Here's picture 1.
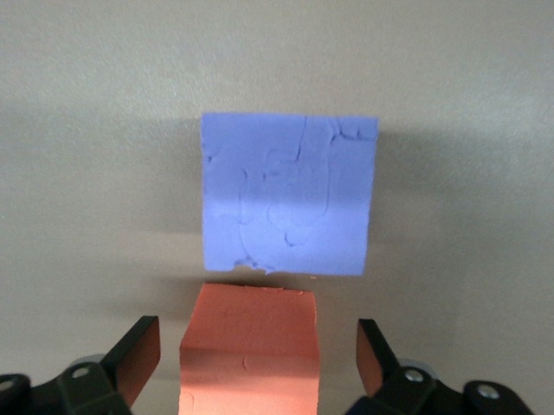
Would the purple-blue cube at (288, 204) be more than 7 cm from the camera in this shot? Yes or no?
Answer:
yes
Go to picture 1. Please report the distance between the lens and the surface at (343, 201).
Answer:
I'd say 12.1 cm.
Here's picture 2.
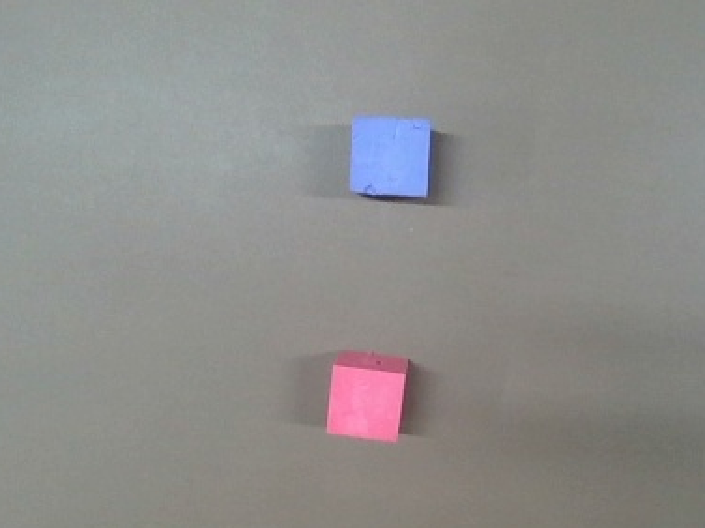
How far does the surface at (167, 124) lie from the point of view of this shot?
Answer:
It's about 65.2 cm away.
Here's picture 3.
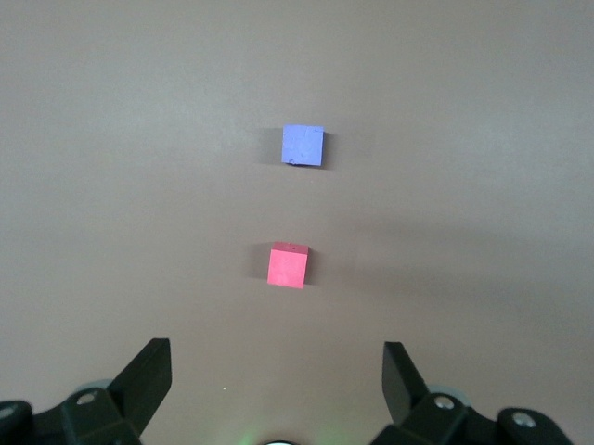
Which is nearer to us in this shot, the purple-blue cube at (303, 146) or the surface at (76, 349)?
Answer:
It looks like the purple-blue cube at (303, 146) is nearer.
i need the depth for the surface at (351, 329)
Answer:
Around 66.2 cm.
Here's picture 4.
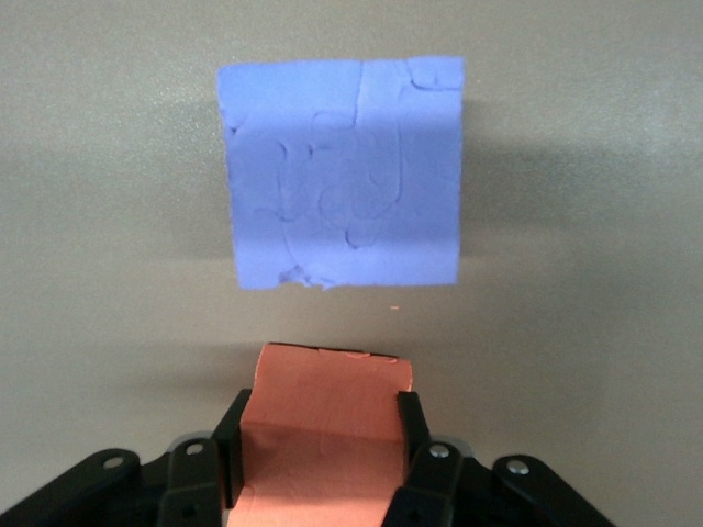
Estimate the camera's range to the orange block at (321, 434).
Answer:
Looks like 12.3 cm.
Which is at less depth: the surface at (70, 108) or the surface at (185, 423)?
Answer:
It's the surface at (70, 108).
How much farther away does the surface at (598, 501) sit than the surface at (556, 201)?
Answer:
Around 3.8 cm, I think.
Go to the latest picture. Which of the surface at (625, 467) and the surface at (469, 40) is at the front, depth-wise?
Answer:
The nearer one is the surface at (469, 40).
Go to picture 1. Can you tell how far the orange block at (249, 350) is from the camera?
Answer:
The orange block at (249, 350) sits about 13.8 cm away.
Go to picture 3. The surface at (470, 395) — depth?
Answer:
67.4 cm, roughly.
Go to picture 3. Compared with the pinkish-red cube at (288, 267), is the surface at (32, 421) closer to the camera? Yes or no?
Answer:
yes
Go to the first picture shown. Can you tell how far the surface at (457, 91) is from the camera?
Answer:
16.8 cm, roughly.
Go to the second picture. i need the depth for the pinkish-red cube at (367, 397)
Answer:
59.3 cm, roughly.
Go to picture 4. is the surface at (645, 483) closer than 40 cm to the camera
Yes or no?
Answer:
yes
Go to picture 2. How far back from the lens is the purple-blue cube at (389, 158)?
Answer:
57.4 cm or so.
